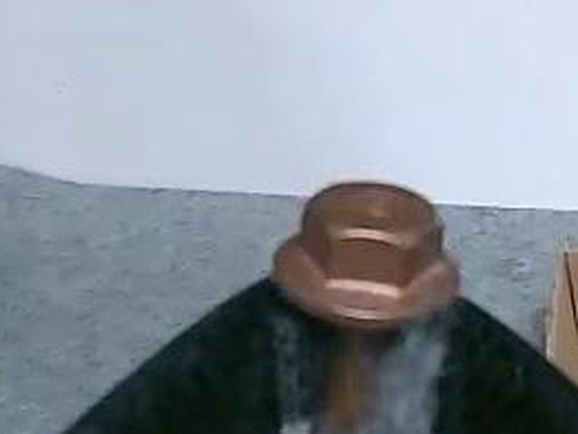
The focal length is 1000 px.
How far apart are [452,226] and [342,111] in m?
0.107

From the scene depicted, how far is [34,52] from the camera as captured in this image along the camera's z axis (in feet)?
2.314

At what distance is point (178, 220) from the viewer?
616 mm

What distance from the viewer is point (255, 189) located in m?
0.658

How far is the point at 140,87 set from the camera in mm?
667

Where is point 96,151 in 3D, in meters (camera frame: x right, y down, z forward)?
(-0.134, -0.047, 0.723)

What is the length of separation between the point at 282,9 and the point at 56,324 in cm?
20.8

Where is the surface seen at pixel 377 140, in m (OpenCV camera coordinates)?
(0.052, -0.045, 0.585)

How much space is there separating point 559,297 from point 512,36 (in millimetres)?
182

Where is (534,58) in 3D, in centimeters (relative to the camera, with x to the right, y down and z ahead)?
(12.6, -8.1, 50.0)

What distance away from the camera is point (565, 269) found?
392 mm

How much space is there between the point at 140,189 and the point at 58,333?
15.9 centimetres

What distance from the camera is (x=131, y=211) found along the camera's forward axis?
642 mm

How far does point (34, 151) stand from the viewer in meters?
0.759

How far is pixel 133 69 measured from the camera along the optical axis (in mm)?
662

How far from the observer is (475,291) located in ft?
1.538

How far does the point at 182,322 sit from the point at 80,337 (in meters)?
0.052
